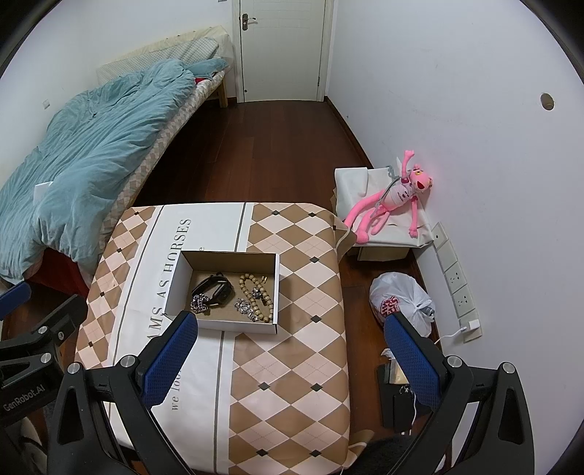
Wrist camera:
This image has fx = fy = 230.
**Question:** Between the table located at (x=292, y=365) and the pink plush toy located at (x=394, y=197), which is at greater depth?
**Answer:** It's the pink plush toy.

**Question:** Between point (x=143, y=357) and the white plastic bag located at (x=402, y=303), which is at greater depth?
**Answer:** It's the white plastic bag located at (x=402, y=303).

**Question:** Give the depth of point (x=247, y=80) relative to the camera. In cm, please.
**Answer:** 180.8 centimeters, roughly.

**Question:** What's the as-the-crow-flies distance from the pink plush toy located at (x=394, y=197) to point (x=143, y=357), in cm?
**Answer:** Best guess: 91.4 centimeters.

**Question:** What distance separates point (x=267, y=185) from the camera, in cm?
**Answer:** It's about 123.5 centimeters away.

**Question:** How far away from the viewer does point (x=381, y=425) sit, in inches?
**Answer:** Somewhere near 22.8 inches.

